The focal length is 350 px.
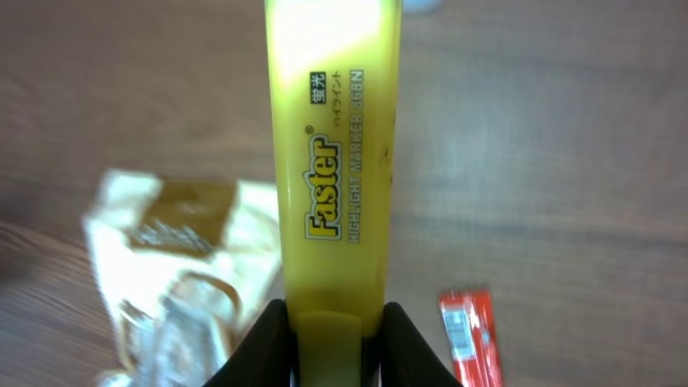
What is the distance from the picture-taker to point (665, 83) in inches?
8.39

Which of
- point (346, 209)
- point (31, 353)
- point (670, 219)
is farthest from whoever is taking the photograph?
point (31, 353)

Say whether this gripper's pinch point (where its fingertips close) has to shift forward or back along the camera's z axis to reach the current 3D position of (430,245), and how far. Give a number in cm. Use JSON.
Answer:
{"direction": "forward", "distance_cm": 14.5}

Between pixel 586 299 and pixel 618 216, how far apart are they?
57 mm

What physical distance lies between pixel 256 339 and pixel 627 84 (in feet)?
0.867

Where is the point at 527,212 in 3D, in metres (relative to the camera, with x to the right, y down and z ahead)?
(0.123, 0.013, 0.229)

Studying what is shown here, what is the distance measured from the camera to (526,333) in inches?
9.07

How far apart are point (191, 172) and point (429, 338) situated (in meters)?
0.214

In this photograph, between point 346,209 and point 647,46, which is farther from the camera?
point 647,46

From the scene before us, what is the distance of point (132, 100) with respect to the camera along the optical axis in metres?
0.279

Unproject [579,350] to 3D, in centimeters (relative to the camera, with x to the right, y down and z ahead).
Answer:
(15.5, 10.4, 22.5)

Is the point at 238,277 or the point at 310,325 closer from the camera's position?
the point at 310,325

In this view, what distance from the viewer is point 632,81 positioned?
21.6cm

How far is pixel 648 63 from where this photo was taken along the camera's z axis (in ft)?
0.704

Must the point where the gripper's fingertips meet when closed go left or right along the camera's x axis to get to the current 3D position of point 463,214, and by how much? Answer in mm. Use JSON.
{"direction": "right", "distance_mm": 83}

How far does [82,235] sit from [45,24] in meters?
0.182

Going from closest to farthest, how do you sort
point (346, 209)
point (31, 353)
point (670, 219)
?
point (346, 209) < point (670, 219) < point (31, 353)

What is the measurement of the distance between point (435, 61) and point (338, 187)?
20.0cm

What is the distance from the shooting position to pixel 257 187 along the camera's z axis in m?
0.262

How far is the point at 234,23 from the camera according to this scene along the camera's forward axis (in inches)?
10.33

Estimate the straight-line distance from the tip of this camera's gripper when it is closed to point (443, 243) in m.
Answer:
0.160

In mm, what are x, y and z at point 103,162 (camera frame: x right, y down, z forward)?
(-196, -24, 285)

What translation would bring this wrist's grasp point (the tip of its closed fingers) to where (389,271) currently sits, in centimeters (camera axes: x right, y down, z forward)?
(3.4, 2.1, 15.1)

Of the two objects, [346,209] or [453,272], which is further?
[453,272]

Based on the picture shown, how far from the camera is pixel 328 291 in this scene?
0.076 m

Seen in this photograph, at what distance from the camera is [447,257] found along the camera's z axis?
0.782 feet

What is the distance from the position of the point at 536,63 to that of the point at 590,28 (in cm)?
3.8
